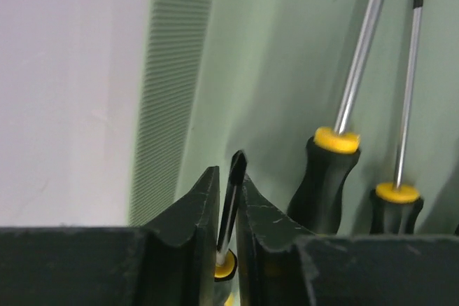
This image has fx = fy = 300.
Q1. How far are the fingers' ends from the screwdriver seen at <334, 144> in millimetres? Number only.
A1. 57

